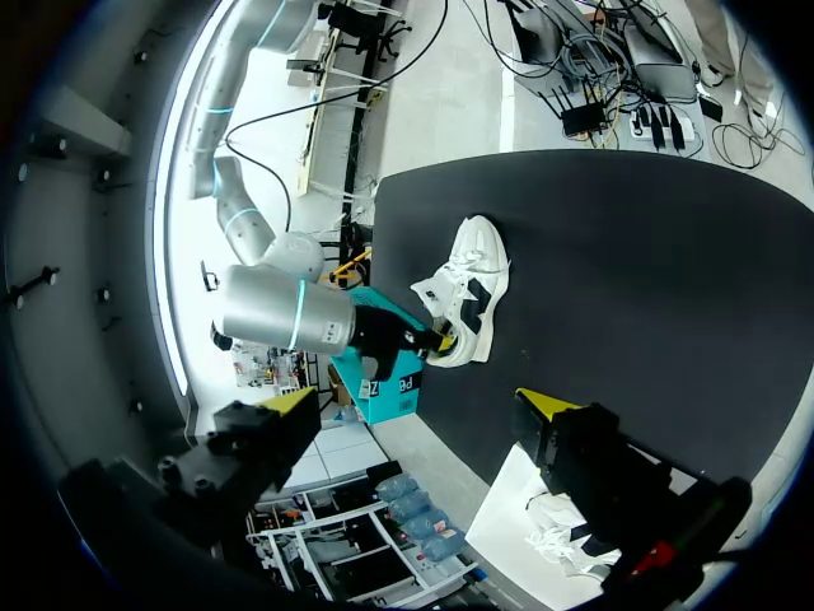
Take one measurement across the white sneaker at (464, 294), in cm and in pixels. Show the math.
True size ~ 22.9 cm
Opposite edges: (453, 244), (479, 360)
Apparent size = sqrt((479 - 453)**2 + (360 - 244)**2) = 119 px
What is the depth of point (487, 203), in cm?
48.4
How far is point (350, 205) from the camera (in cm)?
328.6
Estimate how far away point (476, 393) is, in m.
0.548
